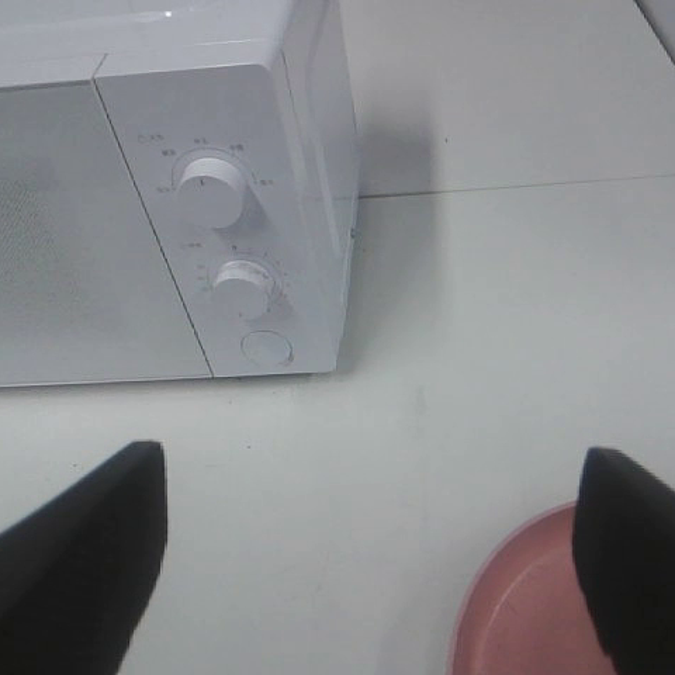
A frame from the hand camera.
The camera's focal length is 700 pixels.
**Question:** Within the frame, could more equal-width items be lined up side by side to the right of the round button near column 213, row 186 than to its left? Return JSON.
**Answer:** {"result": "yes"}

**Question:** Suppose the planner mirrors the frame horizontally. Which side, left or right, holds the round button near column 213, row 186? Return JSON.
**Answer:** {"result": "right"}

**Question:** Looking at a transparency of this image from its reverse side, is the pink plate near column 525, row 625 to the right or left? Return JSON.
**Answer:** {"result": "left"}

